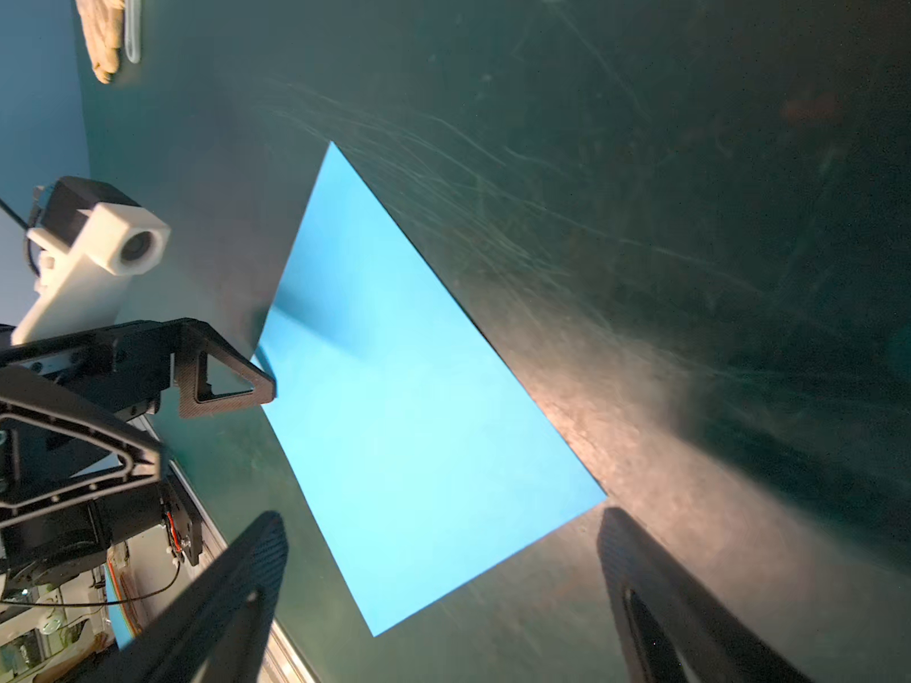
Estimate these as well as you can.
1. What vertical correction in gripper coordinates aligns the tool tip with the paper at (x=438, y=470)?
5.0 cm down
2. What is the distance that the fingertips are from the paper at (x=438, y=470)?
about 8.6 cm
